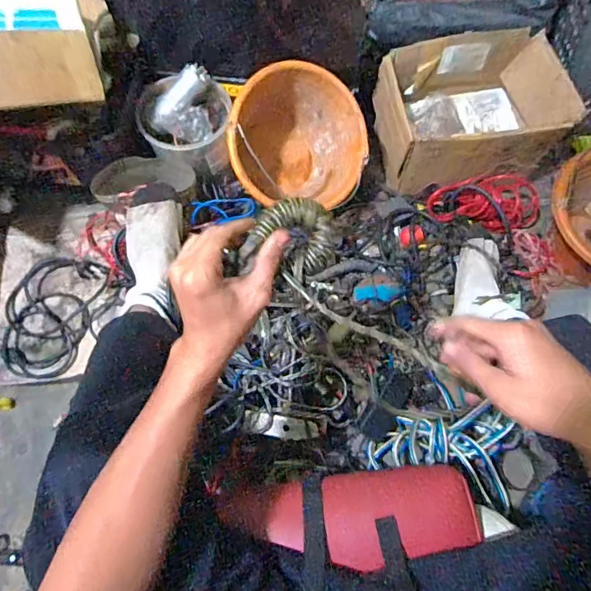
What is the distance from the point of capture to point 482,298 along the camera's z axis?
2.517ft

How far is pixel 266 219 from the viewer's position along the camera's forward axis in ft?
1.268

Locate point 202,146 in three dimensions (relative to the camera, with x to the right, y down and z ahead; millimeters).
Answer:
(-168, -270, 827)

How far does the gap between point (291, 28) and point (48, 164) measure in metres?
0.518

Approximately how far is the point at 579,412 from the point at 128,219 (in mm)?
697

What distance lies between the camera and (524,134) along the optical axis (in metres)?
0.784

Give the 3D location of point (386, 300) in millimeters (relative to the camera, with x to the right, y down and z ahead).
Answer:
(164, 9, 823)

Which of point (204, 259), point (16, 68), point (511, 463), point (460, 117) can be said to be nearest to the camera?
point (204, 259)

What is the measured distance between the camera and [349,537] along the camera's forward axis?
1.737 ft

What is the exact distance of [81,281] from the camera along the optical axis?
866mm

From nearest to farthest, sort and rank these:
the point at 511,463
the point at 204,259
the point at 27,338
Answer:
the point at 204,259
the point at 511,463
the point at 27,338

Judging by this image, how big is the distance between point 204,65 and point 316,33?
220 mm

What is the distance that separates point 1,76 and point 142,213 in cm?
26.0

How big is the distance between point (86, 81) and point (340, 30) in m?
0.474

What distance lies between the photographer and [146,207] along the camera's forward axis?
771 millimetres

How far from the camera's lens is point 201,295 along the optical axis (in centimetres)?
35.8

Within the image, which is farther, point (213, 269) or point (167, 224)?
point (167, 224)

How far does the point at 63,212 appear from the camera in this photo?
0.915 meters

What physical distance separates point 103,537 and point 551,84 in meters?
0.971

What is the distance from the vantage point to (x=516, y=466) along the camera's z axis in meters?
0.743

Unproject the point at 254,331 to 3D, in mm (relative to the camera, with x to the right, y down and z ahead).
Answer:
(-68, 60, 763)

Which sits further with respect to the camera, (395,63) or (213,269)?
(395,63)

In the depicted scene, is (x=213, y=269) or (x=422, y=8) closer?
(x=213, y=269)
